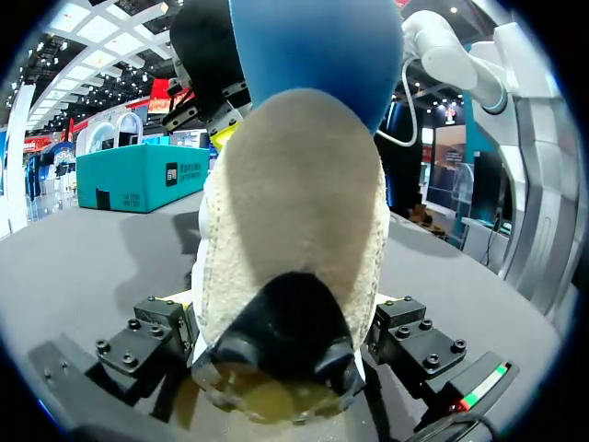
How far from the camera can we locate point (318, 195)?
0.07m

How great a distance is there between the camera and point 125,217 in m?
0.28

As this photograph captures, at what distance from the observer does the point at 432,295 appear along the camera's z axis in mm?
146

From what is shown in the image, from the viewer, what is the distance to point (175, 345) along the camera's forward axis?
0.07 meters

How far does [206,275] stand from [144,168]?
0.35m

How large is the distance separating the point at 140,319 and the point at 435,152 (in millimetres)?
6143

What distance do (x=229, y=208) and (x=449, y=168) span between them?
5878 mm

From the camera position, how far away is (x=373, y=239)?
0.07 metres

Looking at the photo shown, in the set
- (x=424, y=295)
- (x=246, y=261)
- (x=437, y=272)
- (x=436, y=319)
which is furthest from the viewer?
(x=437, y=272)

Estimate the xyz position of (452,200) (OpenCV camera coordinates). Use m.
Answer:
(4.355, -0.501, 3.737)

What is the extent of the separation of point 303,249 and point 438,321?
150 mm

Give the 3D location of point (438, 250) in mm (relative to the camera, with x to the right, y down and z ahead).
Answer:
(262, 53, 258)

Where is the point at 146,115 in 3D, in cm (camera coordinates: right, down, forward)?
(-507.3, -375.9, 493.9)

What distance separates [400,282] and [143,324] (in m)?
0.22

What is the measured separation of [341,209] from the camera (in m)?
0.07

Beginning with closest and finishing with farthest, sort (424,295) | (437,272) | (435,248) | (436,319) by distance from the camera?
(436,319)
(424,295)
(437,272)
(435,248)

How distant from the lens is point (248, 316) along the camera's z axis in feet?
0.20

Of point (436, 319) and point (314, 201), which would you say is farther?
point (436, 319)

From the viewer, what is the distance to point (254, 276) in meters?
0.07

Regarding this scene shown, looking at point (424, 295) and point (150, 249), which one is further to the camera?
point (150, 249)

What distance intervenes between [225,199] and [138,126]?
7309 millimetres

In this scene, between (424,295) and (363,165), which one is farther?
(424,295)

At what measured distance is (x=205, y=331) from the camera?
6.4 centimetres
